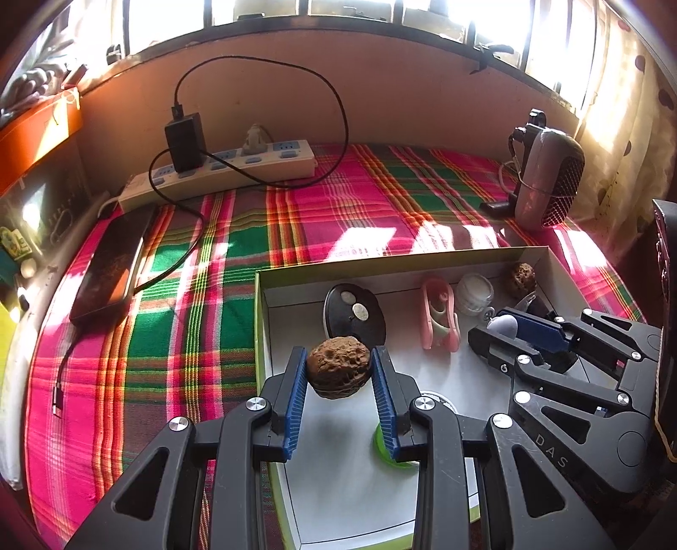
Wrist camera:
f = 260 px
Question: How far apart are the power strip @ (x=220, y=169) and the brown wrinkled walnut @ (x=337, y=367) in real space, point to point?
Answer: Close to 261mm.

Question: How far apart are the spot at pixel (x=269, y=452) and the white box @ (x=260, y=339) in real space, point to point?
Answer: Close to 63mm.

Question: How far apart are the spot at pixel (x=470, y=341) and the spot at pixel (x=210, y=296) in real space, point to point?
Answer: Close to 180mm.

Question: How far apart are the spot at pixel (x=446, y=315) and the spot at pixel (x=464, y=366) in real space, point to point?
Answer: Close to 35mm.

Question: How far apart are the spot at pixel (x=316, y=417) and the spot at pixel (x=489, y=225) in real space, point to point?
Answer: Close to 259mm.

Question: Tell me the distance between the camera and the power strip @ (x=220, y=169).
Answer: Looks like 253mm.

